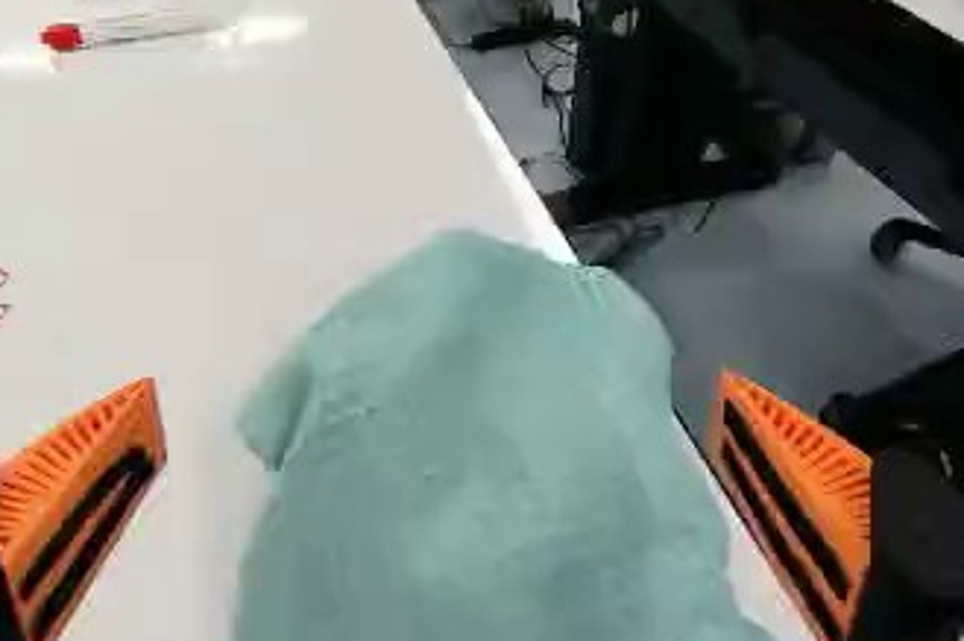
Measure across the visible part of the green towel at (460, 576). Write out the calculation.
Physical span ~ 14.3 cm
Edge pixels: (245, 566), (728, 590)
Span in pixels = sqrt((728 - 245)**2 + (590 - 566)**2) = 484 px
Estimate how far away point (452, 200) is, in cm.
40.3
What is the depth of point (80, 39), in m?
0.526
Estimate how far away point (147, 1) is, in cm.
58.4
